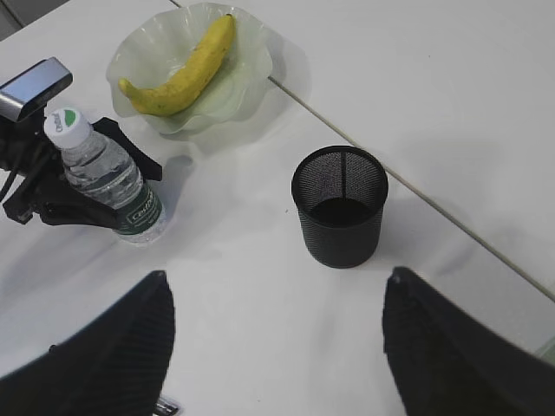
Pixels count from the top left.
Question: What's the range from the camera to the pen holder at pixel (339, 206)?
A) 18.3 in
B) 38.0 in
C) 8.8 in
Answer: A)

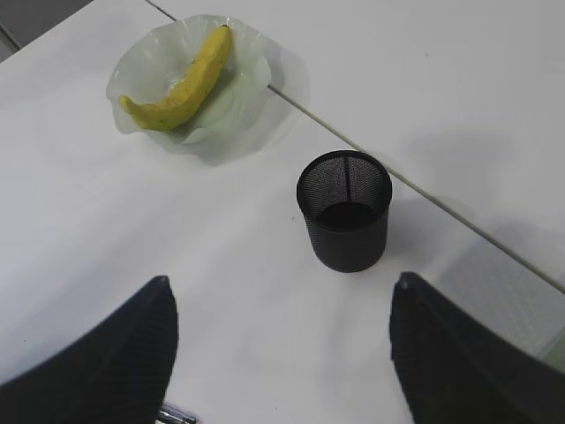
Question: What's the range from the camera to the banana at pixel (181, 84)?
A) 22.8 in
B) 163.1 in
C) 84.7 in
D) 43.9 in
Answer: A)

